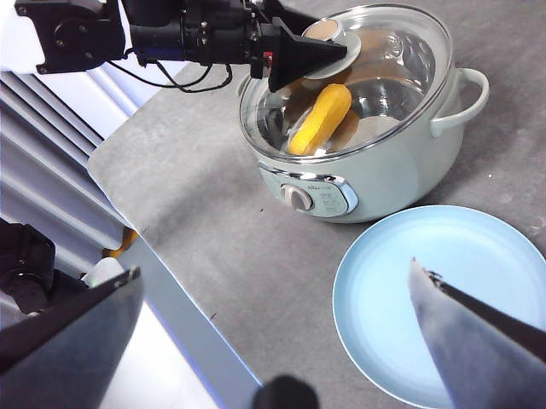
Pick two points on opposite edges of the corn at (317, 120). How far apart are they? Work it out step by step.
Physical span ~ 3.8 cm
Edges: (308, 114), (334, 130)
Span in the image = sqrt((334 - 308)**2 + (130 - 114)**2) = 31 px
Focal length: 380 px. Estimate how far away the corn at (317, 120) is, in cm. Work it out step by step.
Distance = focal length * physical span / span in the image = 380 * 3.8 / 31 = 46.6 cm
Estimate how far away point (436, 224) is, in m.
0.417
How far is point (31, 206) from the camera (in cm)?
145.1
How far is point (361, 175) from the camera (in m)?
0.379
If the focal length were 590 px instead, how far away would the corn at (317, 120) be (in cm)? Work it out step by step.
Distance = focal length * physical span / span in the image = 590 * 3.8 / 31 = 72.3 cm
